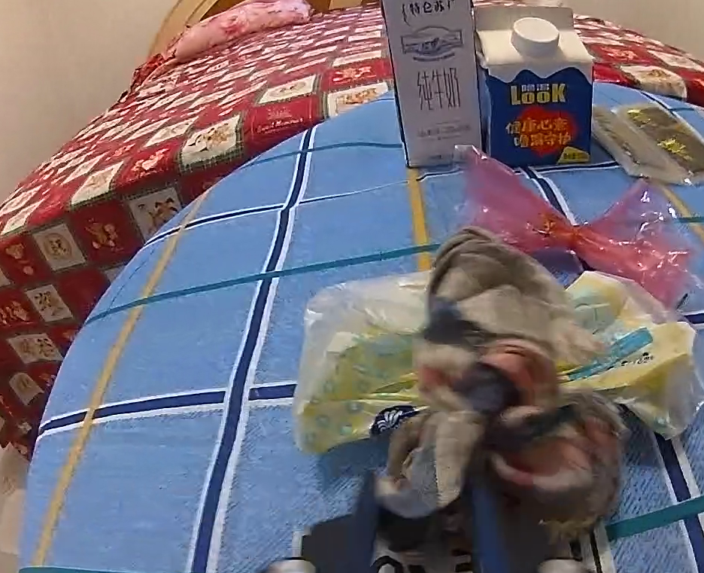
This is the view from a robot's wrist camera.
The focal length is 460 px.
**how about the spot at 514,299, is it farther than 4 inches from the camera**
yes

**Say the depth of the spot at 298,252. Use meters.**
0.256 meters

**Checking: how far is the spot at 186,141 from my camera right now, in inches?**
23.0 inches

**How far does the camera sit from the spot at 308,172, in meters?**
0.337 meters

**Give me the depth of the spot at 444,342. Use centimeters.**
11.9 centimeters

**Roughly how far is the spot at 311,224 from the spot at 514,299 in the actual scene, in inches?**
6.8 inches

